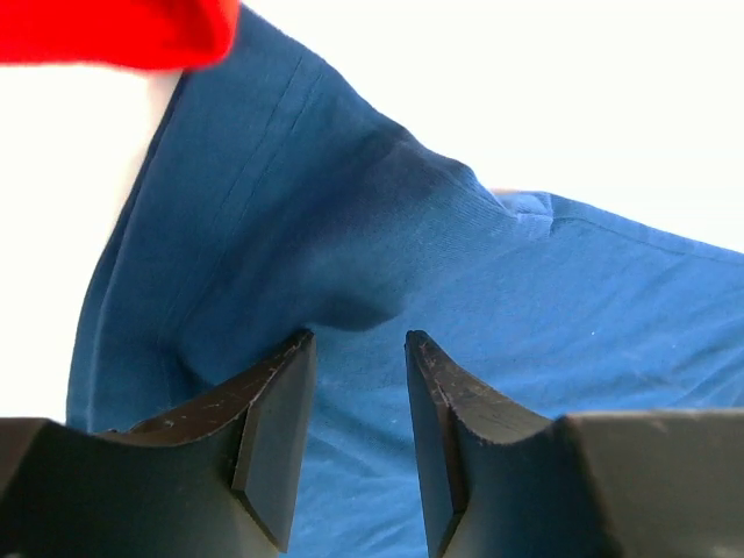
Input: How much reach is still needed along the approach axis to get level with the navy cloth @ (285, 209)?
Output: 18 millimeters
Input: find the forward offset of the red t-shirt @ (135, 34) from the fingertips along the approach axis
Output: 10 millimeters
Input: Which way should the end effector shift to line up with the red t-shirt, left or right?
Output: left
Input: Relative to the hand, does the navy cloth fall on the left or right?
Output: left
